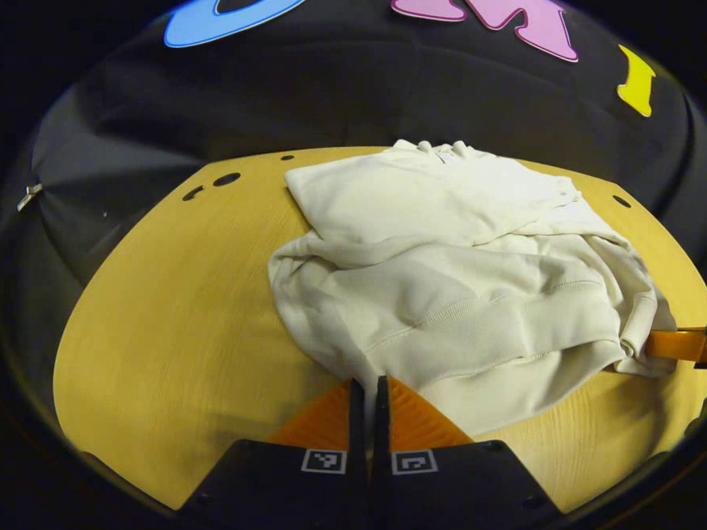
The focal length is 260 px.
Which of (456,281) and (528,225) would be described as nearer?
(456,281)

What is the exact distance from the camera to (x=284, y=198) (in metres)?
0.324

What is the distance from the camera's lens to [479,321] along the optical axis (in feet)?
0.451

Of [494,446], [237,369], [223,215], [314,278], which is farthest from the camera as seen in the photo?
[223,215]

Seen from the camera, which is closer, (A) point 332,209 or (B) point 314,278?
(B) point 314,278

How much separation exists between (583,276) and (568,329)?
4.9cm

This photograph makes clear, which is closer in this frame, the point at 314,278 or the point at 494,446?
the point at 494,446

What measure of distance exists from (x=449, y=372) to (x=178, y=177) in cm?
67.6

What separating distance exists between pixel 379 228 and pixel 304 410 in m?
0.179

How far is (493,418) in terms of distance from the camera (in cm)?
10.2

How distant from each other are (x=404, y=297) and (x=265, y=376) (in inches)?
4.28

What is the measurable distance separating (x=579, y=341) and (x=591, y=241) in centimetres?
16.8

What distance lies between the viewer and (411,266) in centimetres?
16.8

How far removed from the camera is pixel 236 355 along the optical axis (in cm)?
15.8

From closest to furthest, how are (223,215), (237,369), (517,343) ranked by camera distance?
1. (517,343)
2. (237,369)
3. (223,215)

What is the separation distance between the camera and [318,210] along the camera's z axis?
256 millimetres

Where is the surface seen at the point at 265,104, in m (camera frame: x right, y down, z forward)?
(-0.166, -0.332, 0.357)

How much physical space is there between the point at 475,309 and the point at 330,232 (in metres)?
0.148

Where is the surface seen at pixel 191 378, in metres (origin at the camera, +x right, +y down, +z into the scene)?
(-0.120, 0.092, 0.141)

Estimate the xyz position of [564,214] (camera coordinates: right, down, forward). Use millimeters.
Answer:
(269, -78, 240)

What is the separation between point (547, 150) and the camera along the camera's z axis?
0.367 metres

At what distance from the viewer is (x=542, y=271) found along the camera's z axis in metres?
0.153

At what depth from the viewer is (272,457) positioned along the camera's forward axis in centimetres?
5.6
